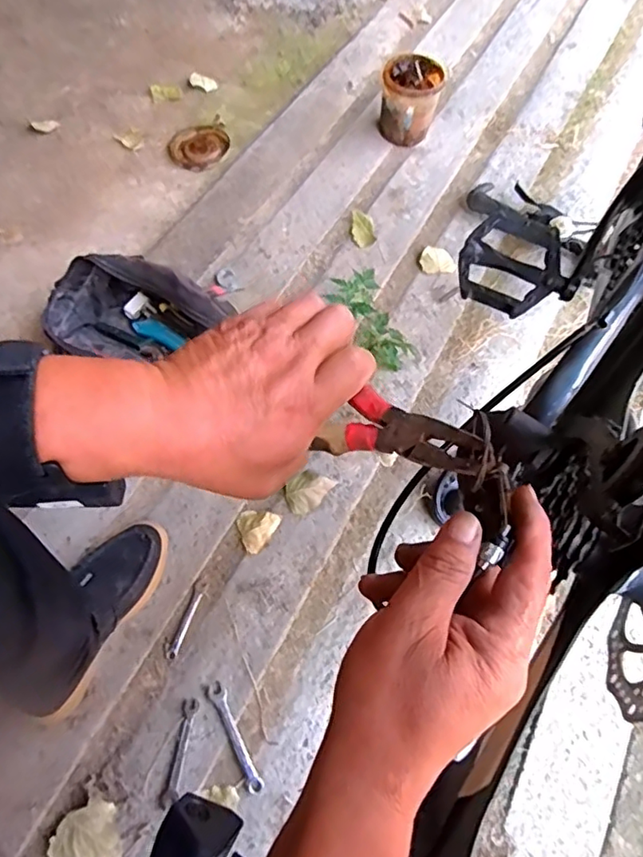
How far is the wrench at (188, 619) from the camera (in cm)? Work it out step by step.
Edge pixels: (203, 579), (169, 660)
Physical span across the line of sight ≈ 12.2 cm
Span in pixels = √((203 - 169)² + (660 - 579)²) = 88 px
Focal length ≈ 570 px
Depth = focal length × physical span / span in pixels = 570 × 12.2 / 88 = 79.0 cm
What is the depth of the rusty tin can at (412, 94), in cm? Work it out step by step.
Edge pixels: (412, 53), (412, 147)
Physical span across the line of sight ≈ 20.3 cm
Span in pixels = 147 - 53 = 94 px
Depth = focal length × physical span / span in pixels = 570 × 20.3 / 94 = 123.1 cm
